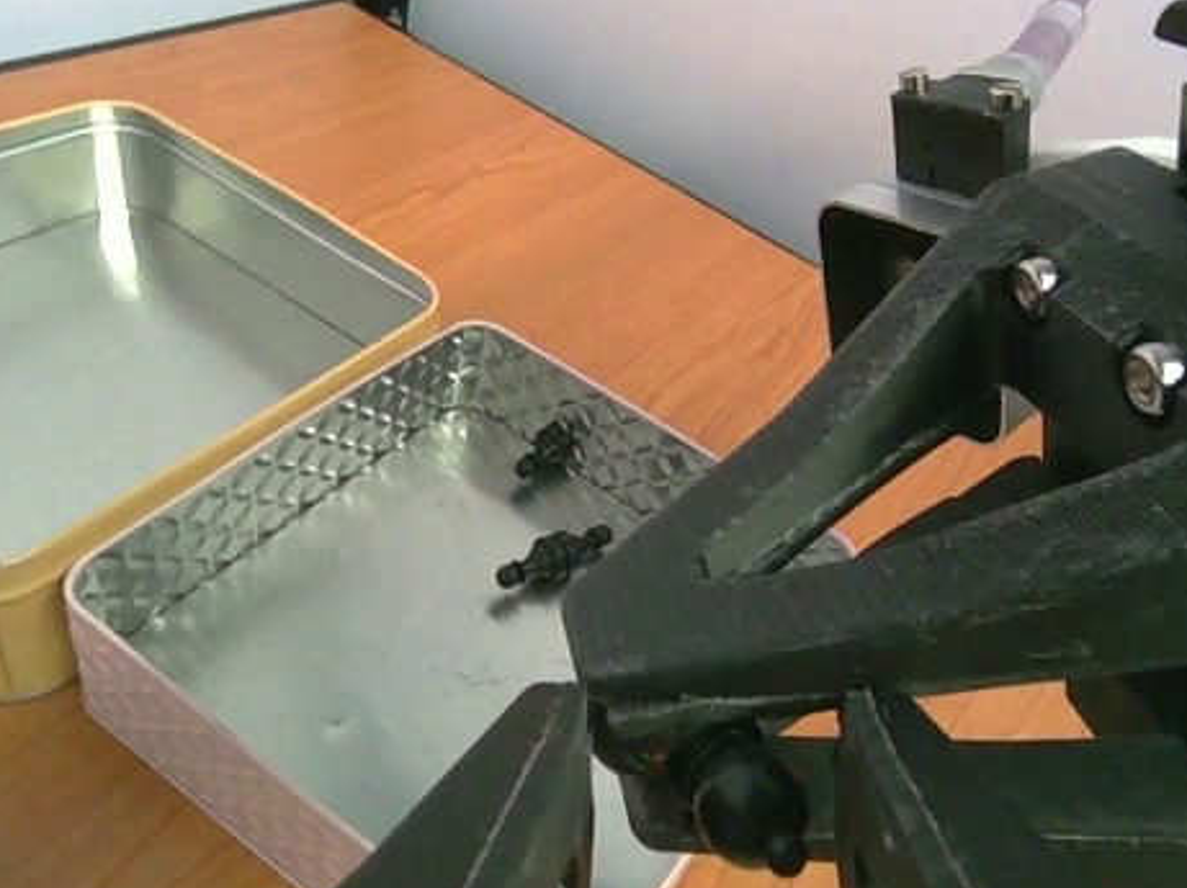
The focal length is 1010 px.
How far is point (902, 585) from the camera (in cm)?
9.1
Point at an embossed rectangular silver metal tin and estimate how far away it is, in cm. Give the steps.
Pixel: (302, 642)
Edges: (158, 767), (592, 384)
Apparent size = √((592 − 158)² + (767 − 384)²) = 579 px
Physical size ≈ 17.9 cm
Depth = focal length × physical size / apparent size = 1010 × 17.9 / 579 = 31.2 cm
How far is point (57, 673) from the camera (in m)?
0.276
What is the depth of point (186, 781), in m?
0.262
